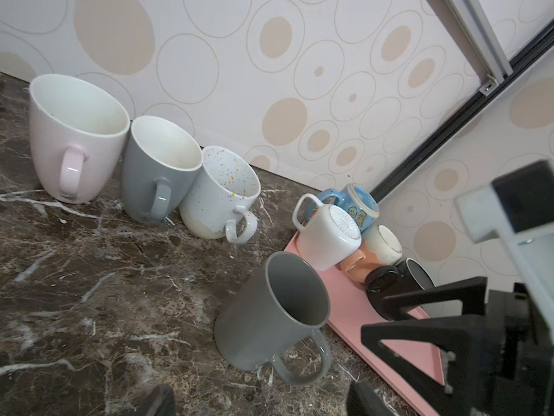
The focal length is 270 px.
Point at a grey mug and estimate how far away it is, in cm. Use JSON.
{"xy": [272, 312], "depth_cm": 24.4}
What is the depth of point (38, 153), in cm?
26.0
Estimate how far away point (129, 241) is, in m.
0.32
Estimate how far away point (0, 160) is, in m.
0.29
